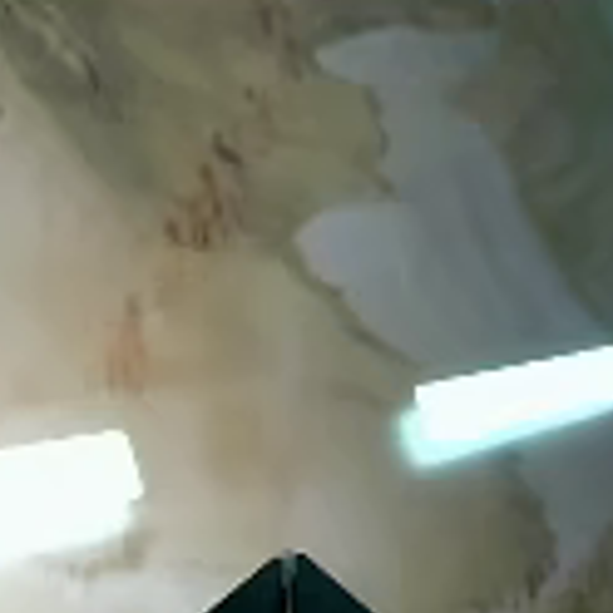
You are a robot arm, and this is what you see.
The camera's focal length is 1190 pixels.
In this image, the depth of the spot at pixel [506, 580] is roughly 683 mm.
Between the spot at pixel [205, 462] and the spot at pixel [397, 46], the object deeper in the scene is the spot at pixel [397, 46].
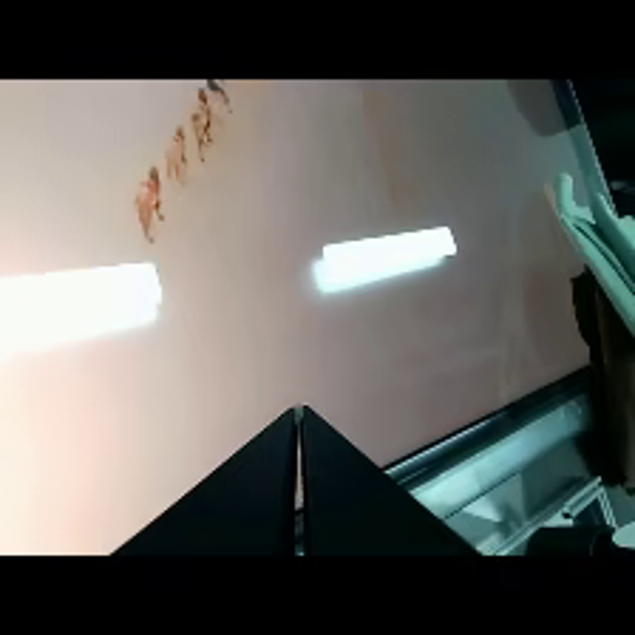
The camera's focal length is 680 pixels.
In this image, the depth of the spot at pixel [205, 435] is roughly 541 mm.
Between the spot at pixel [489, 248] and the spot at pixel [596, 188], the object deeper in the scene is the spot at pixel [596, 188].
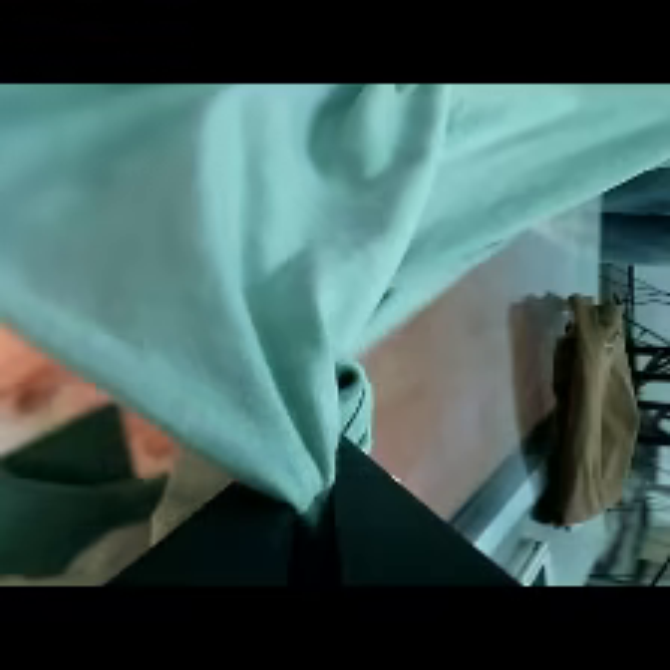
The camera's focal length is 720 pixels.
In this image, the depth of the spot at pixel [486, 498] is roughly 867 mm.
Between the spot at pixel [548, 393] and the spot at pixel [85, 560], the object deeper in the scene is the spot at pixel [548, 393].
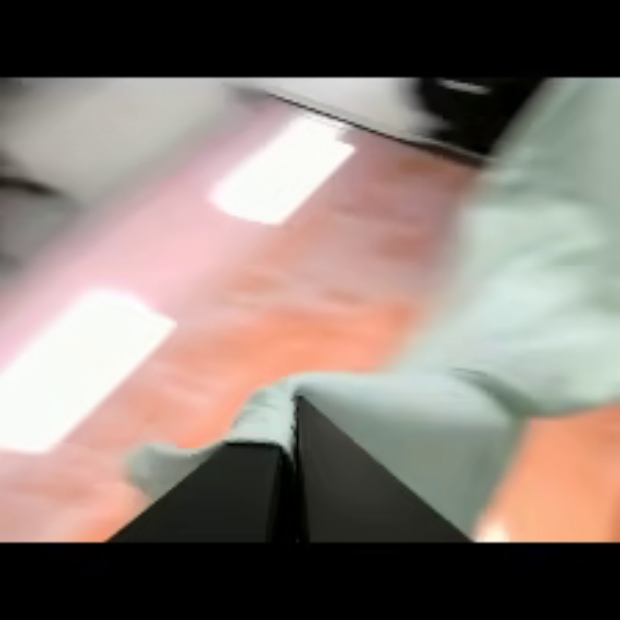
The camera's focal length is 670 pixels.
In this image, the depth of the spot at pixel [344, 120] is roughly 1411 mm.
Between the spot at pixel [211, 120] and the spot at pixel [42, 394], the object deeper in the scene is the spot at pixel [211, 120].
